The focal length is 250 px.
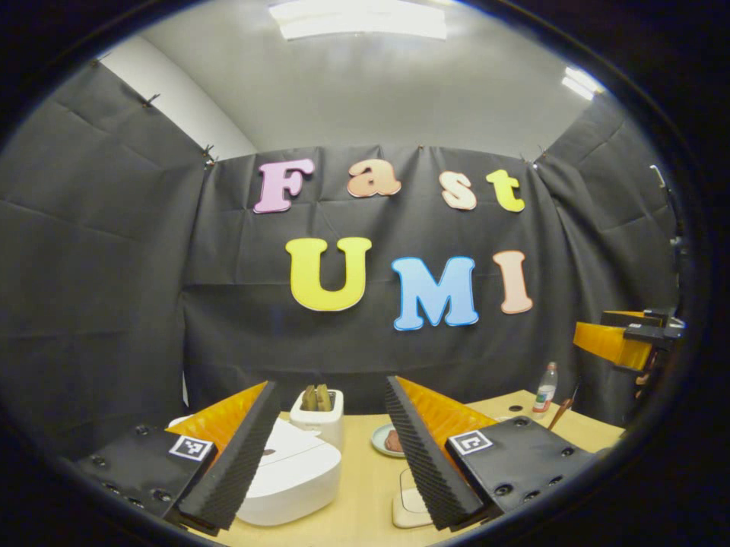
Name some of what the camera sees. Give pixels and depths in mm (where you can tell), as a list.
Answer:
- small bottle [545,388]
- table [362,487]
- small plate [386,440]: 579 mm
- white rice cooker [294,474]
- white chopstick holder [319,415]: 509 mm

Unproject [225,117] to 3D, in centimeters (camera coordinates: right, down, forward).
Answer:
(-163.8, -230.7, 208.9)

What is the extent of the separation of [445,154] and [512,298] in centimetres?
92.7

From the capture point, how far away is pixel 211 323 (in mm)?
916

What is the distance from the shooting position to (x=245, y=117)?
2.249m

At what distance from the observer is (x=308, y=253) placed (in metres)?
1.009

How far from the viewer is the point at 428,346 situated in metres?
0.928

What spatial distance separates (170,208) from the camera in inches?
34.12

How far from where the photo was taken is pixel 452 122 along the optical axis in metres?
1.995

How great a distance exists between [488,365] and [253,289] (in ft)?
3.585

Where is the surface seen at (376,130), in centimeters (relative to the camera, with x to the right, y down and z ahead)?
(21.2, -194.6, 245.6)

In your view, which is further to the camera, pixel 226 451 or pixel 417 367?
pixel 417 367

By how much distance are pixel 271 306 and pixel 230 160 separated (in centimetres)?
106.9

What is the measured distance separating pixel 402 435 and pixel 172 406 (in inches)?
47.91

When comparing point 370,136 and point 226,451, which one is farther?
point 370,136

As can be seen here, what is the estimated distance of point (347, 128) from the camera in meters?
2.493

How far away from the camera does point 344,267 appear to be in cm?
100.4
